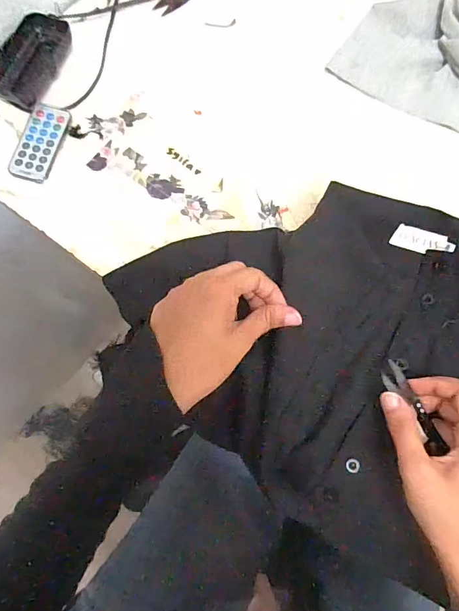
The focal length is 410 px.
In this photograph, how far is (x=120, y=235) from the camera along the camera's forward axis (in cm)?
40.7

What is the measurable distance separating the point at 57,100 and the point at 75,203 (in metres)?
0.119

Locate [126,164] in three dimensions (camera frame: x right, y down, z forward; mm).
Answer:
(-105, -145, 434)

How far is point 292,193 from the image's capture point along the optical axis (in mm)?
427

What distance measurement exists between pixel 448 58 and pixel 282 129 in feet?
0.679

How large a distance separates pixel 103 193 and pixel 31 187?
0.222 ft

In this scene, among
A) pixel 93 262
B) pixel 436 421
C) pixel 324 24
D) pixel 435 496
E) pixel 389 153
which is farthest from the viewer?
pixel 324 24

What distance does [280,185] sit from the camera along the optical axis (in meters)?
0.429

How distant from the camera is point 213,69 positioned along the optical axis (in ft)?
1.554

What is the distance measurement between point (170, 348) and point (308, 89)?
0.351 metres

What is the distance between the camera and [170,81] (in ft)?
1.534

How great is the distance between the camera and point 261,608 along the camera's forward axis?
39.2cm

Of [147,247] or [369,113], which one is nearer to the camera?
[147,247]

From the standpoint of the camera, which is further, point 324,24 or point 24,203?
point 324,24

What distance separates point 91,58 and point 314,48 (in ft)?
0.812

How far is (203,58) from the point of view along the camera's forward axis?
0.477 metres

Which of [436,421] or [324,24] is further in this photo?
[324,24]

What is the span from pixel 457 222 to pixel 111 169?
1.117ft

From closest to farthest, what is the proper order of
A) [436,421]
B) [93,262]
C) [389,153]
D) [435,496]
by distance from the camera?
[435,496], [436,421], [93,262], [389,153]

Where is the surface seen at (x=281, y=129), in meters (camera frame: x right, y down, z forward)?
(0.056, -0.189, 0.450)

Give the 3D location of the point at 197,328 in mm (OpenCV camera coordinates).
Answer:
(-21, 16, 280)

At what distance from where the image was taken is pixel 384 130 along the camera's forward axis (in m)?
0.448

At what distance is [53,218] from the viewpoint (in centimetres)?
40.8
